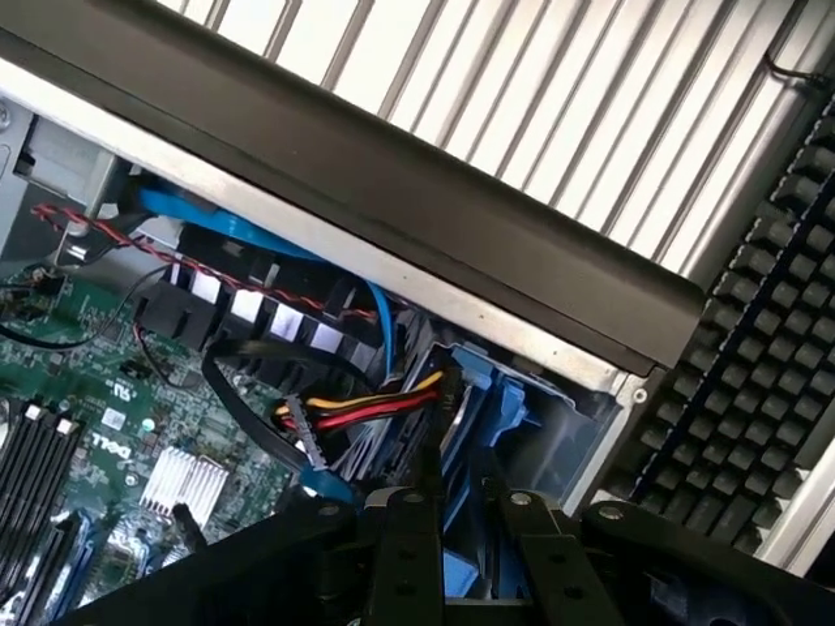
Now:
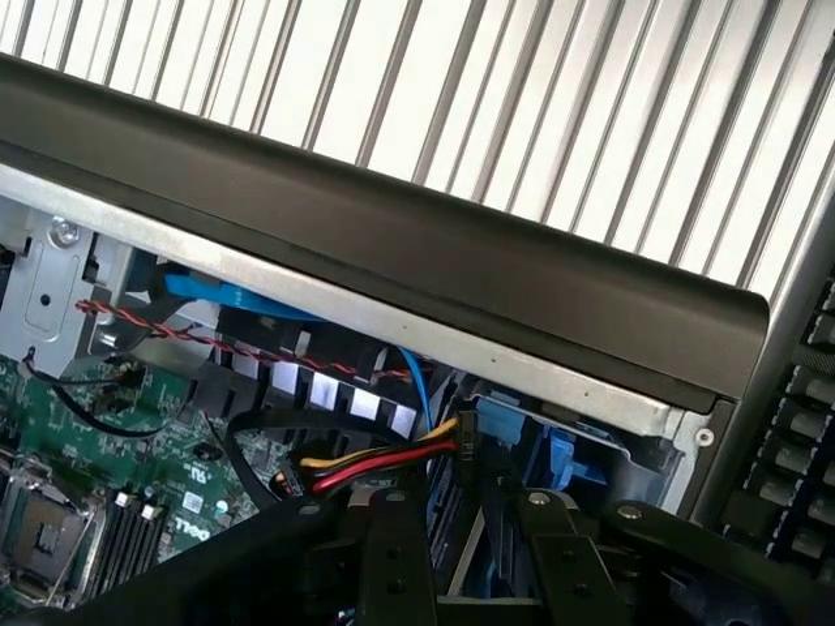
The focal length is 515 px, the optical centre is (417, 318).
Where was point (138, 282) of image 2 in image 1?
[112, 193]
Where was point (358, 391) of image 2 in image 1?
[321, 326]
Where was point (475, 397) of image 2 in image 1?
[453, 345]
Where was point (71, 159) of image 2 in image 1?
[47, 45]
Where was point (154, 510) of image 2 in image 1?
[71, 425]
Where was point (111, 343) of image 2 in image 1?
[81, 256]
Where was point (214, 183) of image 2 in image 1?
[224, 105]
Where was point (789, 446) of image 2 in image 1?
[669, 402]
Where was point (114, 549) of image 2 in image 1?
[17, 463]
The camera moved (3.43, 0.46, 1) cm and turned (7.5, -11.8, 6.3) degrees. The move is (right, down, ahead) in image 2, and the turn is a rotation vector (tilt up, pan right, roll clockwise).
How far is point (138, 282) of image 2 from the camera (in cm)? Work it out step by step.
Same point in image 1: (112, 193)
Lens distortion: small
With the camera's turn undone = (112, 193) rotated by (-7.5, 11.8, -6.3) degrees = (238, 296)
Disparity in x = 238 - 138 = 100 px
Pixels from centre = 238 - 417 = -179 px
Depth = (focal length · move right - pixels from centre · move ahead) / disparity = (515 · 3.43 - (-179) · 1) / 100 = (1766.45 - (-179)) / 100 = 1945.45 / 100 = 19.5 cm
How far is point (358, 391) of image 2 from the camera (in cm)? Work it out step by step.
Same point in image 1: (321, 326)
Lens distortion: small
With the camera's turn undone = (321, 326) rotated by (-7.5, 11.8, -6.3) degrees = (433, 398)
Disparity in x = 433 - 358 = 75 px
Pixels from centre = 433 - 417 = 16 px
Depth = (focal length · move right - pixels from centre · move ahead) / disparity = (515 · 3.43 - 16 · 1) / 75 = (1766.45 - 16) / 75 = 1750.45 / 75 = 23.3 cm
